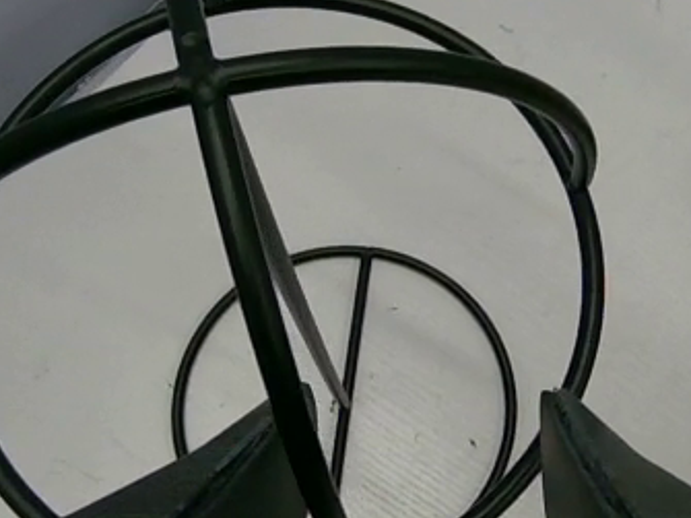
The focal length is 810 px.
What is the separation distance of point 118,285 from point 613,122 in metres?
0.25

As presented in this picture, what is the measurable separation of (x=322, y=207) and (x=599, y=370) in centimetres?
14.6

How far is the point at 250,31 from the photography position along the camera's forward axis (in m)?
0.42

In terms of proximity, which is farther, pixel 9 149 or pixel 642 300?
pixel 642 300

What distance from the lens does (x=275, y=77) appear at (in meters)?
0.11

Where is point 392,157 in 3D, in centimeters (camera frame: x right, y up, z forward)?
(2.4, 4.8, 39.1)

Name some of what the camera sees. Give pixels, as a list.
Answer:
- wire stand (199, 69)

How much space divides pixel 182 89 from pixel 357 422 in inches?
9.91

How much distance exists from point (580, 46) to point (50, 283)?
0.916 ft

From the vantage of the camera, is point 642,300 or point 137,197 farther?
point 137,197

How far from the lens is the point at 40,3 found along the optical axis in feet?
1.35

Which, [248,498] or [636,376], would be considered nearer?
[248,498]

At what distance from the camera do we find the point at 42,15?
0.42 meters

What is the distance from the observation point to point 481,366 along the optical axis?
34.8 centimetres

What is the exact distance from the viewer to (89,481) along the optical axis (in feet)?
1.10

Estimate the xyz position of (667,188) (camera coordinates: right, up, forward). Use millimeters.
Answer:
(156, 34, 378)

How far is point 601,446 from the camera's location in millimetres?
105

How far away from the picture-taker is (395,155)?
1.283 ft
